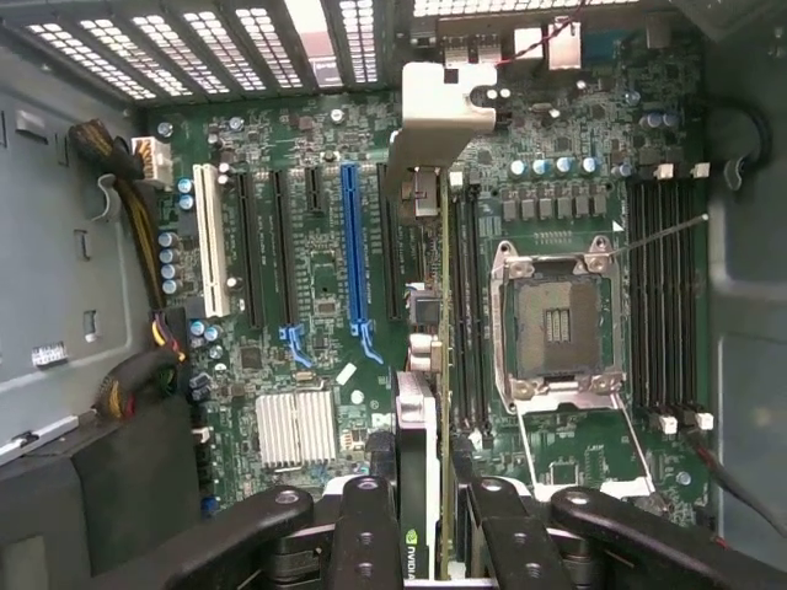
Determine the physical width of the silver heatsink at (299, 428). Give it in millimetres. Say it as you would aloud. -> Forty-four millimetres.
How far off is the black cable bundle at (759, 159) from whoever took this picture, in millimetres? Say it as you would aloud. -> Two hundred forty-five millimetres.
